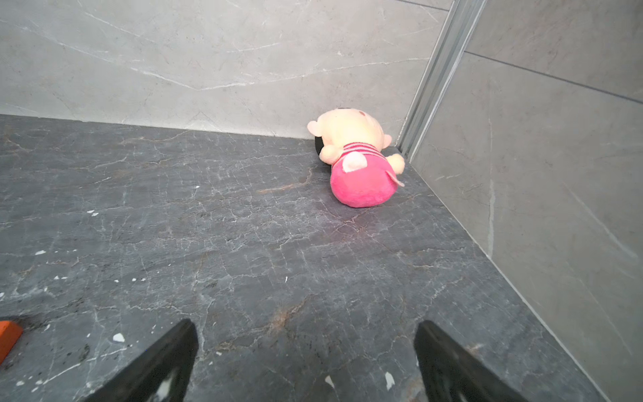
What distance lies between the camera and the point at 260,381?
0.535 feet

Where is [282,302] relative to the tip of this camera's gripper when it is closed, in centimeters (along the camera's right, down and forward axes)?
(-2.6, 3.6, 11.2)

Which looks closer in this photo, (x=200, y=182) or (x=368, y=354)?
(x=368, y=354)

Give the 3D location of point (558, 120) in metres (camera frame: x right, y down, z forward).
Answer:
(0.307, -0.092, 0.277)

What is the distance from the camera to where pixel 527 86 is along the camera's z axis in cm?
30.8

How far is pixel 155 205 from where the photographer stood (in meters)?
0.269

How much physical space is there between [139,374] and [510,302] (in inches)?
12.75

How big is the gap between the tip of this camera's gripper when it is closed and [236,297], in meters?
0.131

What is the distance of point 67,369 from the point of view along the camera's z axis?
6.01 inches

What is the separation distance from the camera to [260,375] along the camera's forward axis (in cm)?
16.6

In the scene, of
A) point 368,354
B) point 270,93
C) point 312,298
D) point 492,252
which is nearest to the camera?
point 368,354

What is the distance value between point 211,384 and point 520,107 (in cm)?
46.7

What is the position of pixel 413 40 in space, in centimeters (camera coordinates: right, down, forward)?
(19.6, -28.3, 42.5)

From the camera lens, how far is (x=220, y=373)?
16.3 cm

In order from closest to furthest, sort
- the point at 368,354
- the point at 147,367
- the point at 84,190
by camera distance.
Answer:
the point at 147,367
the point at 368,354
the point at 84,190

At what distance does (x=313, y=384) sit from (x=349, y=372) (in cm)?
2.9

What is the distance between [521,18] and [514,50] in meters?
0.038

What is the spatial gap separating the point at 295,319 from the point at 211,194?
0.608ft

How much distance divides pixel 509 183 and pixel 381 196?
0.204m

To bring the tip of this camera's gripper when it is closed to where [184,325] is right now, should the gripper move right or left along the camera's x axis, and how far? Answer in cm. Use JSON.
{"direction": "left", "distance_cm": 5.0}

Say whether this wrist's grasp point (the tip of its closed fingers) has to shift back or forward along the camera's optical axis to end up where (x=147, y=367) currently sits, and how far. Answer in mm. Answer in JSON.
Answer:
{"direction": "back", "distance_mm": 27}

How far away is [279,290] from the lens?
0.215 metres

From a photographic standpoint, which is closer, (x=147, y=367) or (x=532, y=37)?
(x=147, y=367)

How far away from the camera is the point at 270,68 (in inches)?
16.10

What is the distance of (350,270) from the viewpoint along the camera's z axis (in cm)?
24.2

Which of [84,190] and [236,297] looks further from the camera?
[84,190]

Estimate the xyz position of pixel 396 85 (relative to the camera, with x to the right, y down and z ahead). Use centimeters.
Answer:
(17.7, -22.1, 46.2)
